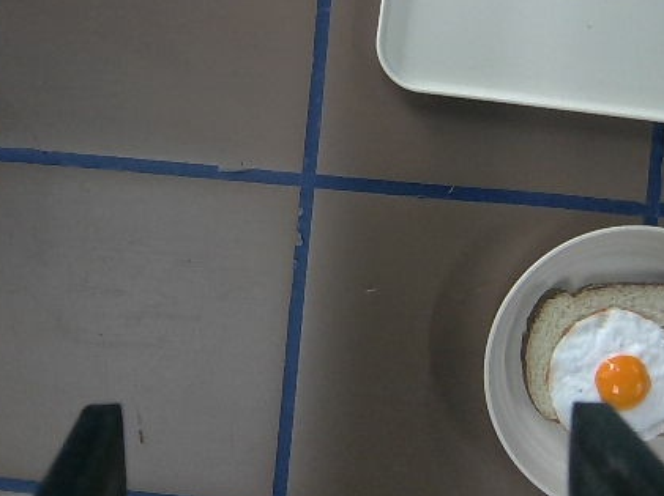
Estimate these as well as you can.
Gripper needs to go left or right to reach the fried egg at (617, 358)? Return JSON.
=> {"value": "right"}
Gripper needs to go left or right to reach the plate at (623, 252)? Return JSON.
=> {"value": "right"}
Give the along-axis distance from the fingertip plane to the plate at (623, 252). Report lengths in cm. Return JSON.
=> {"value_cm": 33.7}
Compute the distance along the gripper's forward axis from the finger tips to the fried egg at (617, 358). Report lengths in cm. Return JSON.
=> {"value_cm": 31.4}
